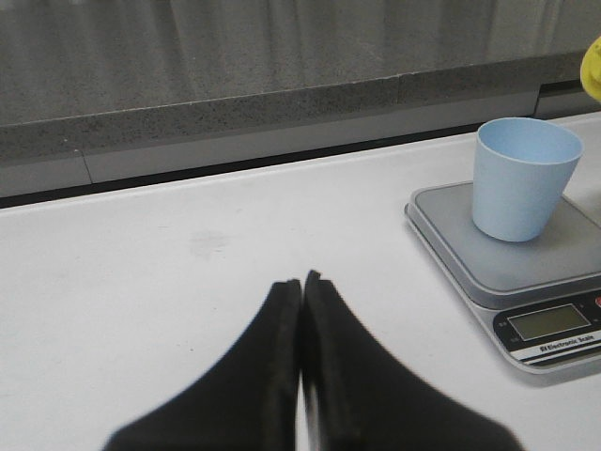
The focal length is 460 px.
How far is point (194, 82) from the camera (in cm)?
56.2
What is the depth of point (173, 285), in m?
0.412
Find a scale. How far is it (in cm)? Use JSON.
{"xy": [532, 291], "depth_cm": 34.9}
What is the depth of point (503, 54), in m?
0.609
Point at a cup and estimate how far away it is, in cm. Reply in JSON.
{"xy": [516, 204], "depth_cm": 36.1}
